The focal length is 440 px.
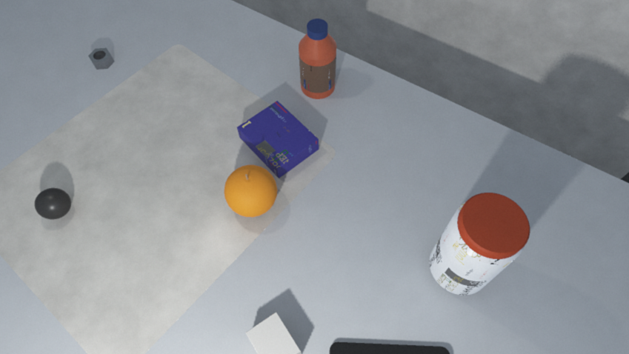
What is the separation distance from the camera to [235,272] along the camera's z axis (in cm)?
57.4

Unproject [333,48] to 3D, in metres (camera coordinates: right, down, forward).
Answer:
(0.027, -0.188, 0.645)

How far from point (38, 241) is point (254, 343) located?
1.102ft

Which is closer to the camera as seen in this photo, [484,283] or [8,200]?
[484,283]

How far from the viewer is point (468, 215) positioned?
1.489ft

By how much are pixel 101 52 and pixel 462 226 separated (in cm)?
65.3

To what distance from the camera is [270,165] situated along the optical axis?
637 mm

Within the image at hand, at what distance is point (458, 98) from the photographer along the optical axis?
99.8 centimetres

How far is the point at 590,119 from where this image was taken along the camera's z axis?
0.84 meters

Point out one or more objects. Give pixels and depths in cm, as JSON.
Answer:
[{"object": "ball", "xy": [52, 204], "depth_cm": 58.4}, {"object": "jar", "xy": [478, 243], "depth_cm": 43.8}, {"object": "nut", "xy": [101, 58], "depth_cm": 74.3}, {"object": "block", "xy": [273, 341], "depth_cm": 49.8}]

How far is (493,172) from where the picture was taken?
64.3cm

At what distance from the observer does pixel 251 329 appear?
50.5 centimetres

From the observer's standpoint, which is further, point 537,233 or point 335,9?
point 335,9

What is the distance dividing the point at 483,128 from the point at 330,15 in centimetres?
51.3

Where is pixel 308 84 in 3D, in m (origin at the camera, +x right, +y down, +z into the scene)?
(-0.009, -0.145, 0.692)

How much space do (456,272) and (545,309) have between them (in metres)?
0.14

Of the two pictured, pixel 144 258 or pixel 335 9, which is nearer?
pixel 144 258

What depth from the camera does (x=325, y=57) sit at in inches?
25.25
